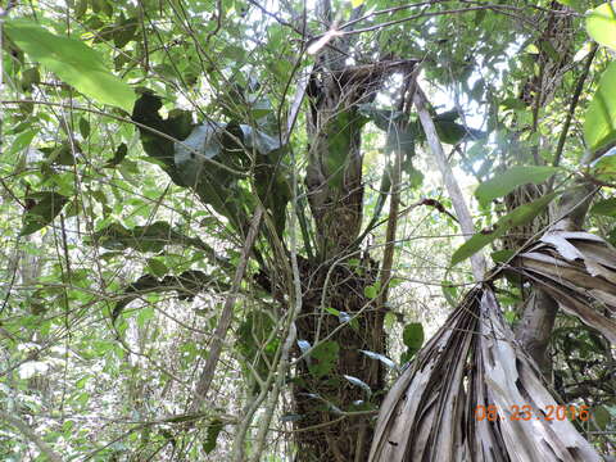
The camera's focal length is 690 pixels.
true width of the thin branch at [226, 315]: 0.03m
